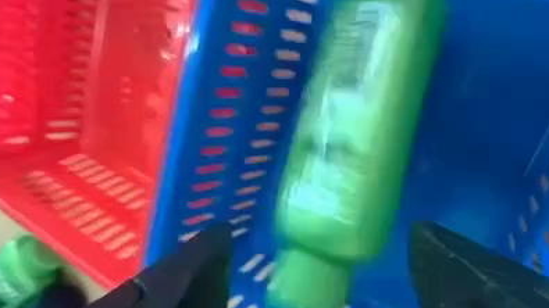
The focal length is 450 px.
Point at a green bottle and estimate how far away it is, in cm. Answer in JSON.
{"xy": [367, 85], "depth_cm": 13.8}
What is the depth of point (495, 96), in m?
0.146
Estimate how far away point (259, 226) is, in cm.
19.9
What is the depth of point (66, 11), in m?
0.213
